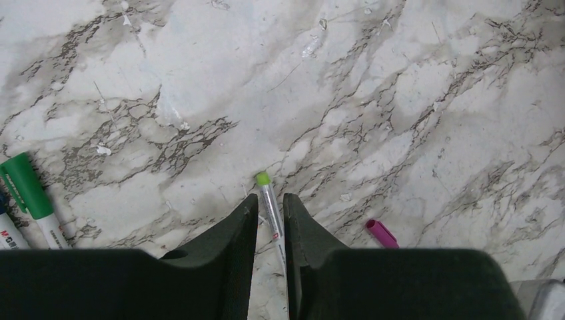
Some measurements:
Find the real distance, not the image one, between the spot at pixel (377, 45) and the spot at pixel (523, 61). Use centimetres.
about 17.6 centimeters
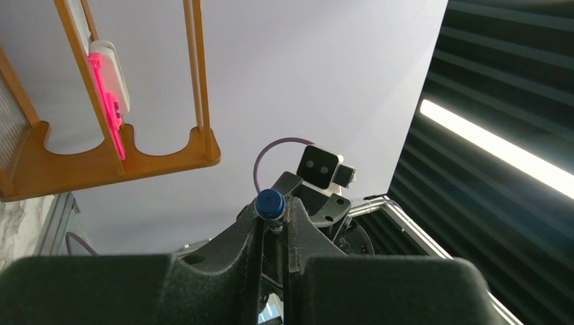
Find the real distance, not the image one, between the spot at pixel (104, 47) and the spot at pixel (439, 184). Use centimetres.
about 279.0 centimeters
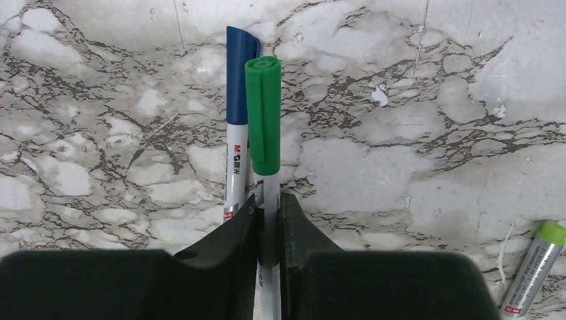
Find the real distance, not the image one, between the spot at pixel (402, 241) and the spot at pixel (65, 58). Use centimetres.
about 19.7 centimeters
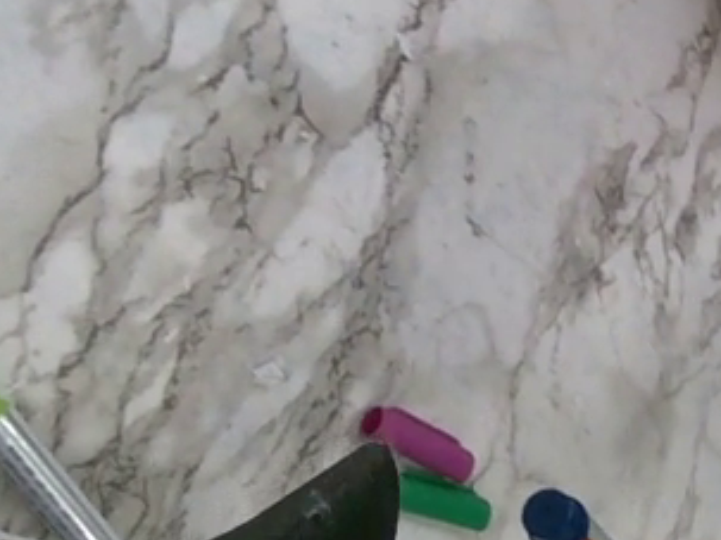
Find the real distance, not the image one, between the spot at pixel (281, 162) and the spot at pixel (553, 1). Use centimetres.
about 15.4 centimeters
